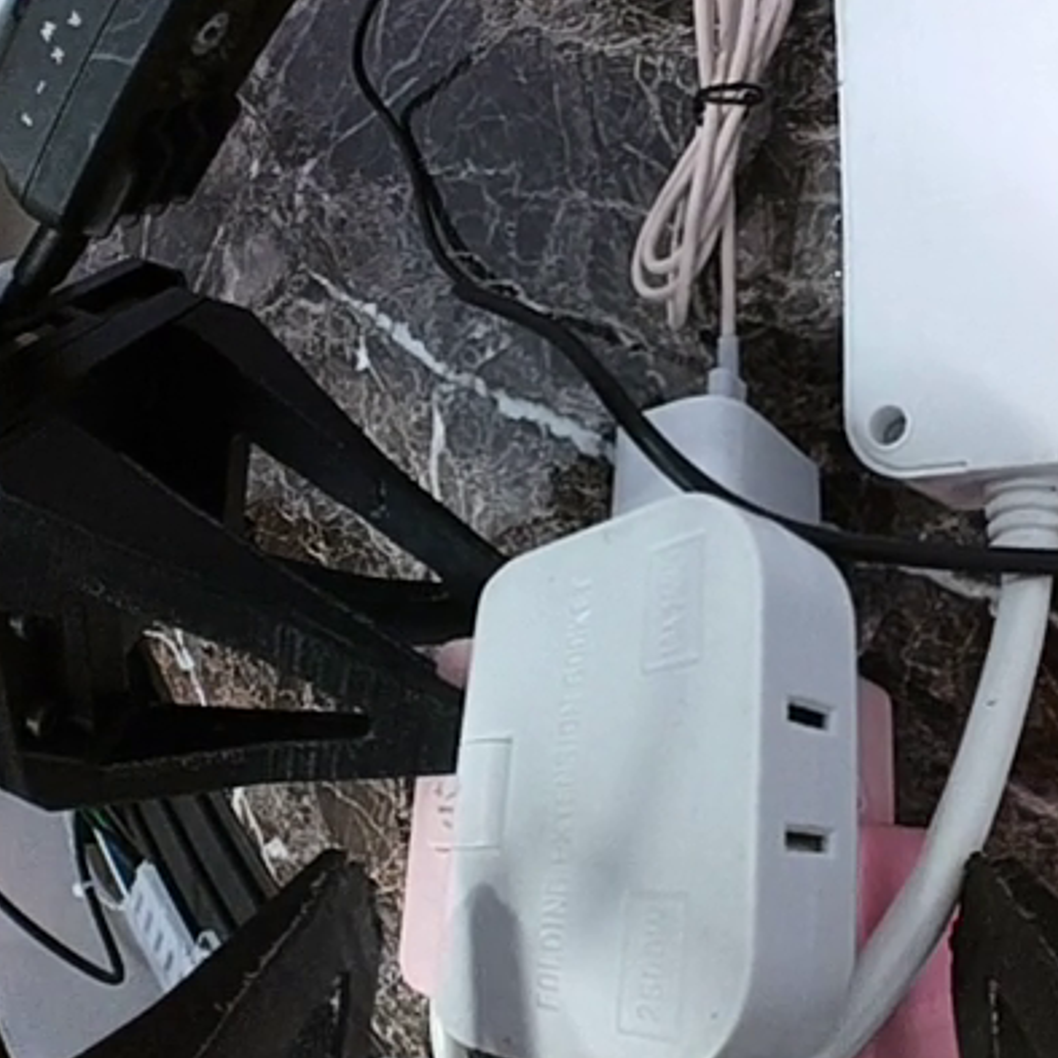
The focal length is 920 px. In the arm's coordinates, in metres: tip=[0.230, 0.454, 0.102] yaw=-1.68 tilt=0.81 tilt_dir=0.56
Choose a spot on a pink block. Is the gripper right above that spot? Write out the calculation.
Pink block: at (914, 1048)
Spot straight below the gripper: (668, 906)
Offset right in the image ≈ 0.020 m
Offset up in the image ≈ -0.027 m
Image right, in the arm's axes = (cos(yaw), sin(yaw)) = (cos(-1.68), sin(-1.68)) = (-0.109, -0.994)
Image up, in the arm's axes = (-sin(yaw), cos(yaw)) = (0.994, -0.109)
Move = offset right × image right + offset up × image up = 0.020 × (-0.109, -0.994) + (-0.027) × (0.994, -0.109) = (-0.029, -0.017) m
New position = tip + move = (0.230, 0.454) + (-0.029, -0.017) = (0.201, 0.437) m
Length of the move = √((-0.029)² + (-0.017)²) = 0.034 m
Lined up (within 0.02 m)? 0.034 ≥ 0.02, so no
